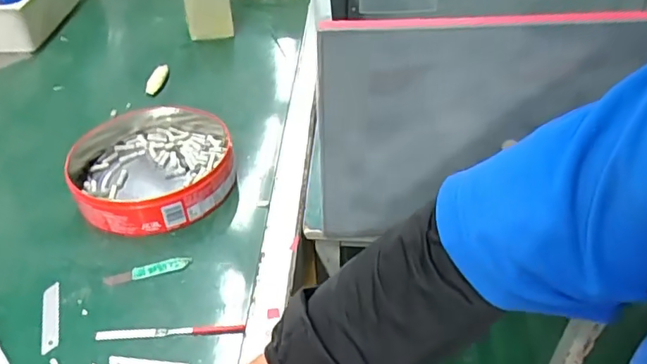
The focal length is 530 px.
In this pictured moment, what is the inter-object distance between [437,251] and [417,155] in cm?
31.4

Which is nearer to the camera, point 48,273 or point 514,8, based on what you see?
point 48,273

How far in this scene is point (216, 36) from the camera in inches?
47.42

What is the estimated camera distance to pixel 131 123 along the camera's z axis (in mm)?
915

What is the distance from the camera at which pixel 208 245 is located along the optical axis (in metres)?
0.742

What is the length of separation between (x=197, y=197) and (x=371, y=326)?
0.457 meters

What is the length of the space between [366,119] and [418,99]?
62 mm

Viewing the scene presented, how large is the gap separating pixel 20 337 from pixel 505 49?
0.646m

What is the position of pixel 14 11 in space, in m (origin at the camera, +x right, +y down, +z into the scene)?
(-0.636, -0.350, 1.099)

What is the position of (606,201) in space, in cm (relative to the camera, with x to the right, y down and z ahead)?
(14.7, 1.0, 27.8)

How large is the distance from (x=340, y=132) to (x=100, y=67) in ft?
2.861

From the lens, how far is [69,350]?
2.031ft

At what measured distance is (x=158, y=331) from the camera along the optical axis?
63.8cm

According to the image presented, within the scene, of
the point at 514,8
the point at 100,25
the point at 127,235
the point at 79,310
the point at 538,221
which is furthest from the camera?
the point at 100,25

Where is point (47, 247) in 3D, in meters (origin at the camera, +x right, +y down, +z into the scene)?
(-0.389, 0.092, 0.754)

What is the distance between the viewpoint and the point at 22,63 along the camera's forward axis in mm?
1134

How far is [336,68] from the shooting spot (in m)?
0.551

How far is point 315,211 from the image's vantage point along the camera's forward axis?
79.8 centimetres

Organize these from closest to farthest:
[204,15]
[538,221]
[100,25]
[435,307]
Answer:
[538,221] < [435,307] < [204,15] < [100,25]

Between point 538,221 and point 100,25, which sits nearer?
point 538,221

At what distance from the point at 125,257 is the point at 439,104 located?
0.455 m

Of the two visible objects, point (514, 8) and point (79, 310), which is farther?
point (514, 8)

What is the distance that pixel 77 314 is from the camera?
65.7cm
